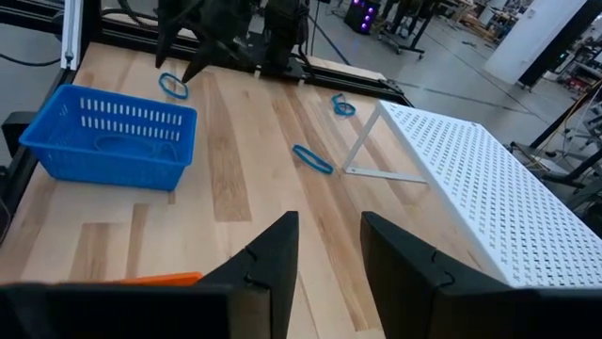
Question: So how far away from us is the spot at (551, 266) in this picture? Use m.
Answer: About 0.292m.

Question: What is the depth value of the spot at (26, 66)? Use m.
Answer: I'd say 0.468m.

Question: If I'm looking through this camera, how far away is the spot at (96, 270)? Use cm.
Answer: 27.8cm or so.

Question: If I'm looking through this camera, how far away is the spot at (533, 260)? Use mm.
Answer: It's 288mm away.

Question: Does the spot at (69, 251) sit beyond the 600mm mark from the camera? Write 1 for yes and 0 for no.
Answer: 0

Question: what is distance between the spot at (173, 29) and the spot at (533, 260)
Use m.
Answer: I get 0.504m.

